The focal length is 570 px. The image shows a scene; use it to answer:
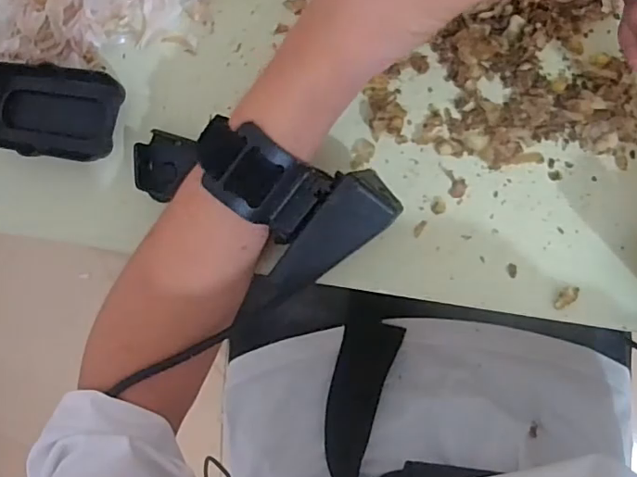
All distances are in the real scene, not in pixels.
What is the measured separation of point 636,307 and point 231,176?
230mm

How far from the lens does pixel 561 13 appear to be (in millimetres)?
288

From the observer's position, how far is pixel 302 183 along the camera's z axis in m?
0.266

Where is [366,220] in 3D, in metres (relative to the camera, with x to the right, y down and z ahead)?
(0.022, -0.009, 0.266)

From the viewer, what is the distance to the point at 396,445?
0.388 metres

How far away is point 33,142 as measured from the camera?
0.312m

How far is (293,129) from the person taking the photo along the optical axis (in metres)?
0.252

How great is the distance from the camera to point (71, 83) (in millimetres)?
308

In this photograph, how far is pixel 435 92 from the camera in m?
0.299

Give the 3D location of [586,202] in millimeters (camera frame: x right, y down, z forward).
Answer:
(146, -22, 289)

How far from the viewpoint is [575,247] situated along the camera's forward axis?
0.289m

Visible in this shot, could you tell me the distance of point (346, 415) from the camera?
1.344 ft

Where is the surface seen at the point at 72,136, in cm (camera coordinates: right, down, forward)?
(-14.5, -6.0, 30.7)

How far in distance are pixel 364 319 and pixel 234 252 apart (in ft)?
0.699
